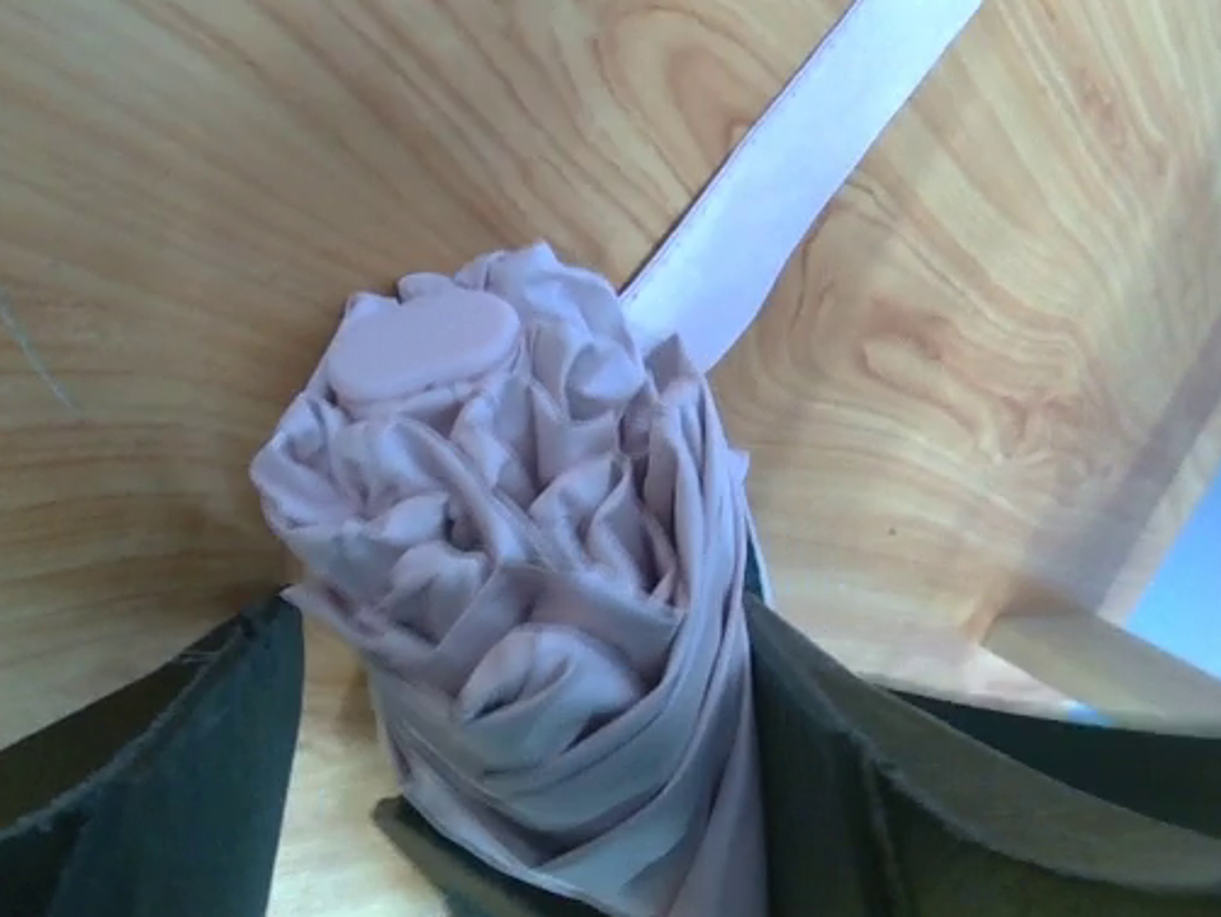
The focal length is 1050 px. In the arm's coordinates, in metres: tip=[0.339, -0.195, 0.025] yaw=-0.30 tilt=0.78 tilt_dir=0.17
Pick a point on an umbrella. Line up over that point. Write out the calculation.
Umbrella: at (521, 553)
Spot straight below the gripper: (407, 539)
Error right in the picture ≈ -0.013 m (measured in the arm's xy plane; from this camera angle, the point appears right of the landing spot)
Error up in the picture ≈ 0.026 m
Picture right, in the arm's axes = (cos(yaw), sin(yaw)) = (cos(-0.30), sin(-0.30)) = (0.955, -0.296)
Picture up, in the arm's axes = (-sin(yaw), cos(yaw)) = (0.296, 0.955)
Move = error right × picture right + error up × picture up = -0.013 × (0.955, -0.296) + 0.026 × (0.296, 0.955) = (-0.005, 0.029) m
Goal = tip + move = (0.339, -0.195) + (-0.005, 0.029) = (0.334, -0.166) m
Distance to move = √((-0.005)² + 0.029²) = 0.029 m
Lined up before the move (within 0.02 m)? 0.029 ≥ 0.02, so no
